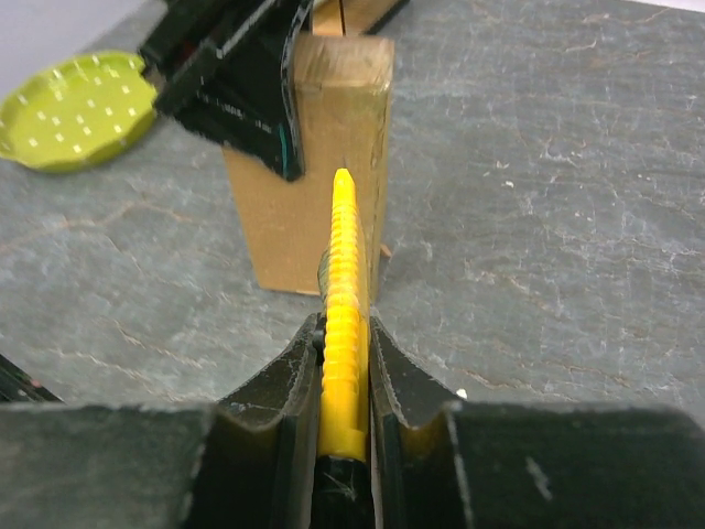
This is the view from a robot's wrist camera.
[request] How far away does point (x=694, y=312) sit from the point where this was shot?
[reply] 320 mm.
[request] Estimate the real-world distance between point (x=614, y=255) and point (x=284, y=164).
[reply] 281 mm.
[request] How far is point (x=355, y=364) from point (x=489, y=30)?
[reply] 559 mm.
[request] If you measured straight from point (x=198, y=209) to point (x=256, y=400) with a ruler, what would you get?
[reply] 369 mm.
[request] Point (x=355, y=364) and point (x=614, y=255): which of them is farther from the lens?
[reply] Point (x=614, y=255).
